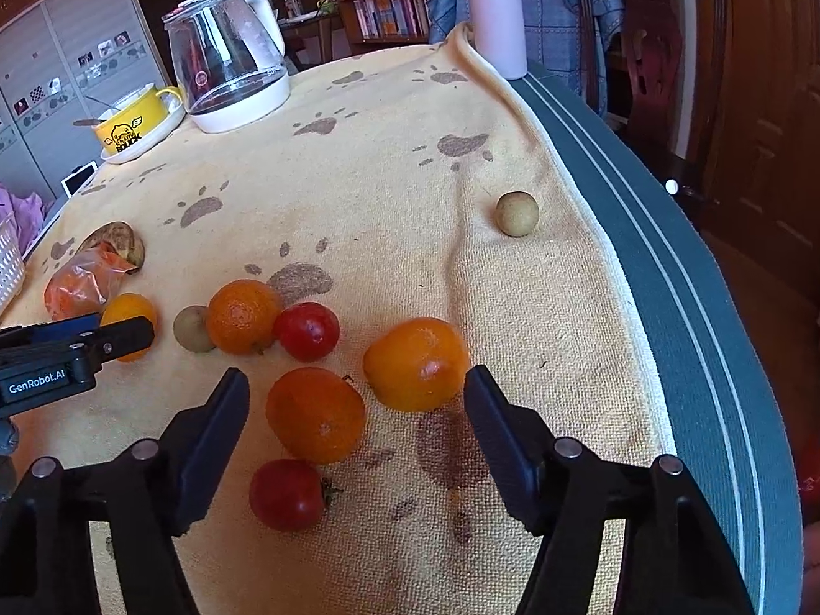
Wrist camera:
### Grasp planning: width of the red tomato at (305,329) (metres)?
0.029 m

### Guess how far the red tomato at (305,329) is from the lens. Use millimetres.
171 mm

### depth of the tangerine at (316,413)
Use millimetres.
129 mm

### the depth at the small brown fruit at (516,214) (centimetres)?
19.2 cm

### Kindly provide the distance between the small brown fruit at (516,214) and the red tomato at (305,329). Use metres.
0.125 m

